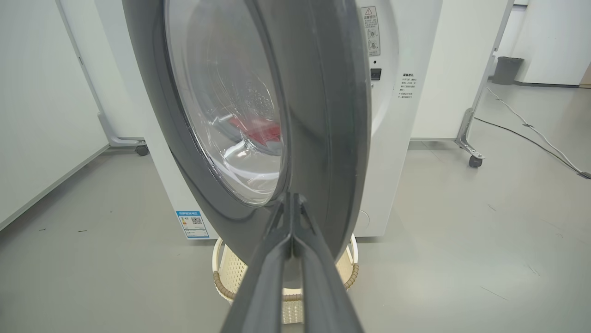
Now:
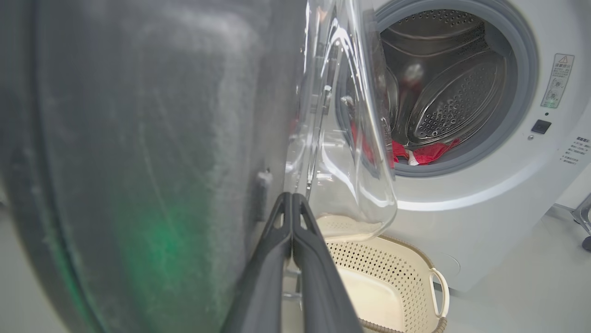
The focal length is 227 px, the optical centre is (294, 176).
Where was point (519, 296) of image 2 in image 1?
[428, 222]
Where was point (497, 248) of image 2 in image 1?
[388, 189]
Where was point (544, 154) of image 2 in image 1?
[387, 97]
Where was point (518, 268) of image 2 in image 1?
[423, 199]
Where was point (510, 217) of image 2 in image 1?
[386, 158]
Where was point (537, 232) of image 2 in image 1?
[433, 165]
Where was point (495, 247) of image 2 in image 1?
[386, 188]
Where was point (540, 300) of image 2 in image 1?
[445, 219]
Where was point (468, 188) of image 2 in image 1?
hidden
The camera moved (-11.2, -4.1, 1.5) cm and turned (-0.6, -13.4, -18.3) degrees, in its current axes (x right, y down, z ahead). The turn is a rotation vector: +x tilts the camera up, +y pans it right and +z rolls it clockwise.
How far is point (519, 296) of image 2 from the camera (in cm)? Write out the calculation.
Same point in image 1: (428, 222)
Lens distortion: too large to triangulate
Estimated depth ~ 59.1 cm
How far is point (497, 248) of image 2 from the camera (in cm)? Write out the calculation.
Same point in image 1: (388, 189)
Lens distortion: too large to triangulate
Estimated depth ~ 48.1 cm
